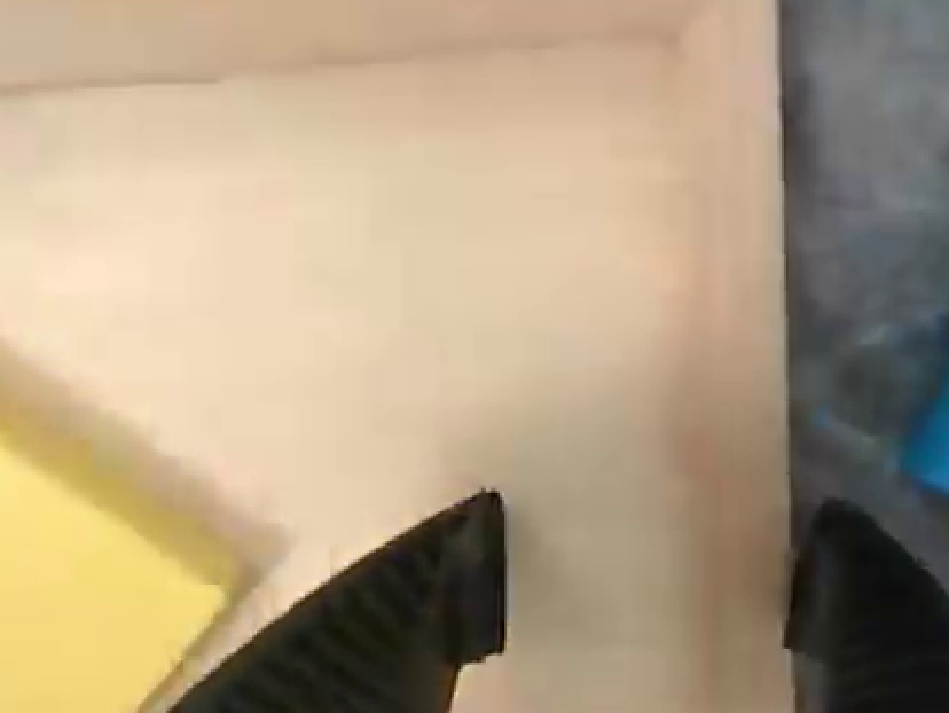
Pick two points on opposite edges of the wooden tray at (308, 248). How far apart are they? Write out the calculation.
Actual span ~ 9.2 cm
Opposite edges: (3, 434), (785, 418)
Span in the image = sqrt((785 - 3)**2 + (434 - 418)**2) = 782 px
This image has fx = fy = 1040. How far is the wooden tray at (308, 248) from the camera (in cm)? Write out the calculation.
Depth = focal length * actual span / span in the image = 1040 * 9.2 / 782 = 12.2 cm
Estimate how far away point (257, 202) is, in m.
0.122
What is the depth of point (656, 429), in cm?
13.0
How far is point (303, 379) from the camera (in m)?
0.127
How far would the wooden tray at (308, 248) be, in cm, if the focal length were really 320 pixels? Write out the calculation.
Depth = focal length * actual span / span in the image = 320 * 9.2 / 782 = 3.8 cm
